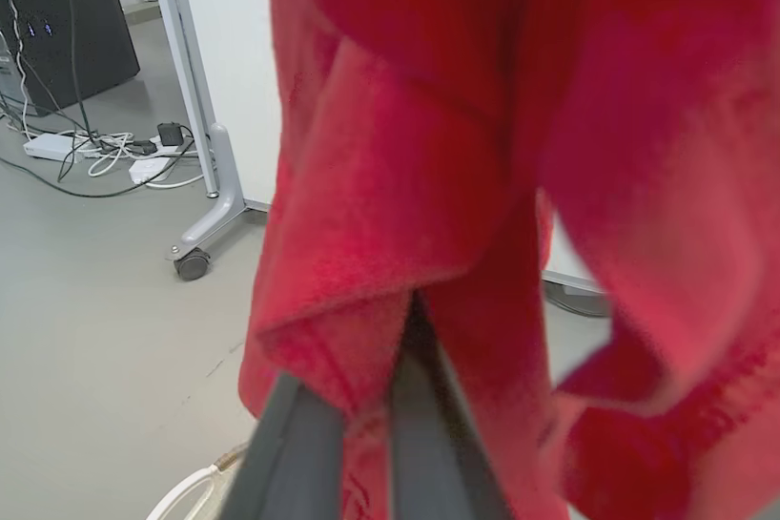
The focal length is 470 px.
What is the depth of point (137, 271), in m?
0.91
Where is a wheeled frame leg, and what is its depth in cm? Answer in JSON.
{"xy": [189, 257], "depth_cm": 86.9}
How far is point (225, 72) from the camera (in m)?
0.82
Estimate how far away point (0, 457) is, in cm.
60.6
